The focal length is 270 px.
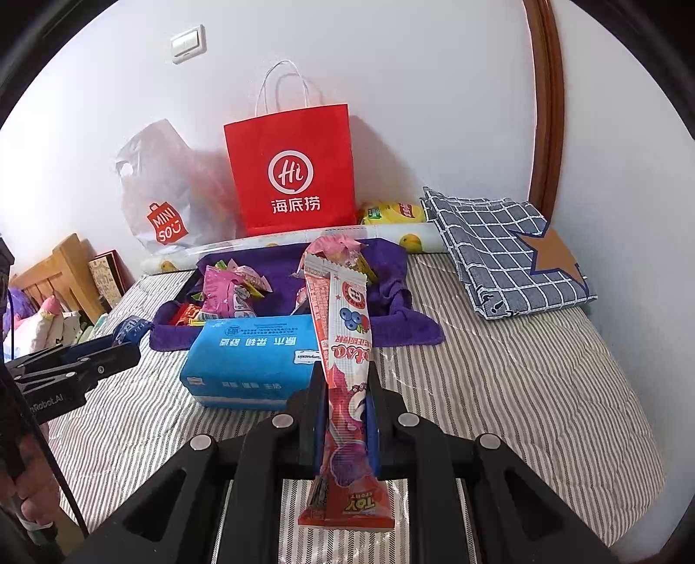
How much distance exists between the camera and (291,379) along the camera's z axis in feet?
0.70

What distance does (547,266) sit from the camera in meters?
0.36

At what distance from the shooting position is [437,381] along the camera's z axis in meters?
0.26

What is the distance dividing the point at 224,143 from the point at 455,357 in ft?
1.99

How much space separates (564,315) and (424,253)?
0.28 metres

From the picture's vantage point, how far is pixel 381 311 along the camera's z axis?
1.097 feet

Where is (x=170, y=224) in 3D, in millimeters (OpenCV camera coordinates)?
(-363, -163, 458)

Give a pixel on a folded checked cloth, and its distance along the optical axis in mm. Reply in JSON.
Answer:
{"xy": [504, 252], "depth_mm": 389}

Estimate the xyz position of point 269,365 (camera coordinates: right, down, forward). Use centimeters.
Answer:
(-6.4, 5.5, 22.0)

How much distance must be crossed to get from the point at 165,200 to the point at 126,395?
0.37 meters

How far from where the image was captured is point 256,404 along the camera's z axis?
23.6 cm

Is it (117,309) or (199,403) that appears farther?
(117,309)

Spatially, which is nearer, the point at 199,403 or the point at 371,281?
the point at 199,403

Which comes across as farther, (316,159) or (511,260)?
(316,159)

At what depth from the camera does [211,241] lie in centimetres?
49.3

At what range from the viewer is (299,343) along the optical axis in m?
0.24

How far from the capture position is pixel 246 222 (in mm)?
504

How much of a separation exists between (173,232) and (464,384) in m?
0.57
